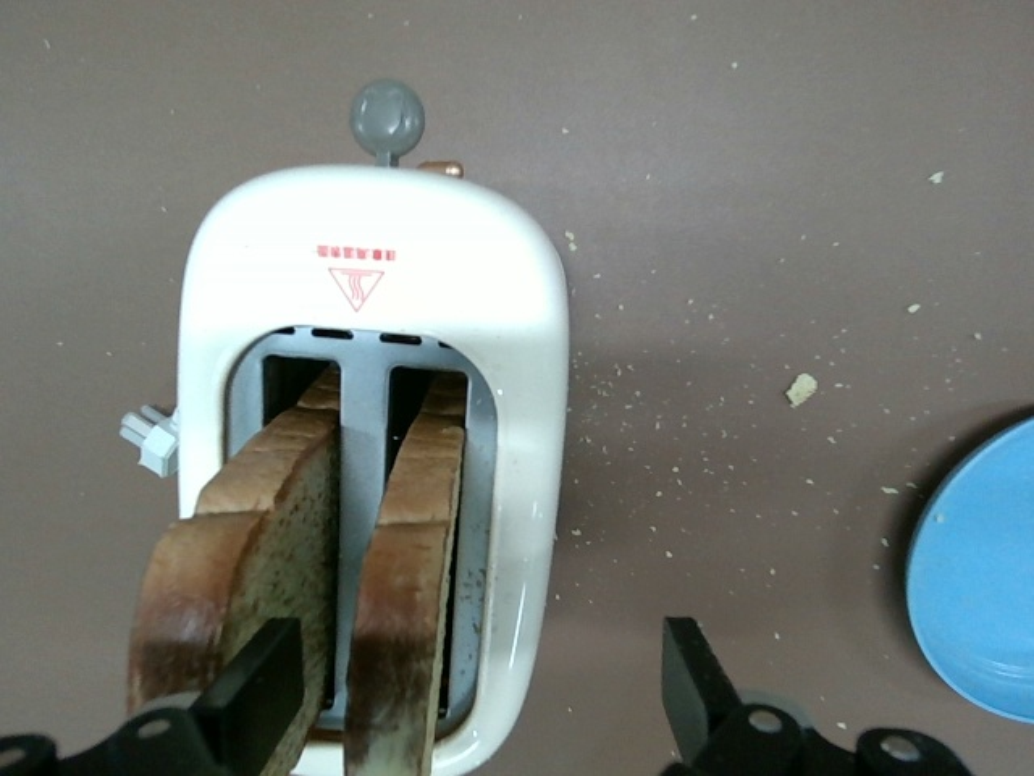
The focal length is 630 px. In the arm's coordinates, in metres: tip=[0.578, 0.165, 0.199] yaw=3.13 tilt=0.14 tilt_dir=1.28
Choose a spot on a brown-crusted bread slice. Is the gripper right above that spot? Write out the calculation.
Brown-crusted bread slice: at (404, 582)
Going straight down, the gripper lands at: (496, 552)
Error right in the picture ≈ -0.014 m
Error up in the picture ≈ 0.026 m (measured in the arm's xy plane; from this camera angle, the point appears below the landing spot)
Picture right, in the arm's axes = (cos(yaw), sin(yaw)) = (cos(3.13), sin(3.13)) = (-1.000, 0.012)
Picture up, in the arm's axes = (-sin(yaw), cos(yaw)) = (-0.012, -1.000)
Move = error right × picture right + error up × picture up = -0.014 × (-1.000, 0.012) + 0.026 × (-0.012, -1.000) = (0.014, -0.026) m
Goal = tip + move = (0.578, 0.165) + (0.014, -0.026) = (0.592, 0.139) m
Length of the move = √(0.014² + (-0.026)²) = 0.030 m
Lined up (within 0.02 m)? 0.030 ≥ 0.02, so no
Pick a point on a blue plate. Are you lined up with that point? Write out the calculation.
Blue plate: at (971, 556)
Going straight down, the gripper lands at: (496, 552)
Error right in the picture ≈ 0.270 m
Error up in the picture ≈ -0.084 m
Picture right, in the arm's axes = (cos(yaw), sin(yaw)) = (cos(3.13), sin(3.13)) = (-1.000, 0.012)
Picture up, in the arm's axes = (-sin(yaw), cos(yaw)) = (-0.012, -1.000)
Move = error right × picture right + error up × picture up = 0.270 × (-1.000, 0.012) + (-0.084) × (-0.012, -1.000) = (-0.269, 0.087) m
Goal = tip + move = (0.578, 0.165) + (-0.269, 0.087) = (0.309, 0.252) m
Length of the move = √((-0.269)² + 0.087²) = 0.283 m
Lined up (within 0.02 m)? 0.283 ≥ 0.02, so no
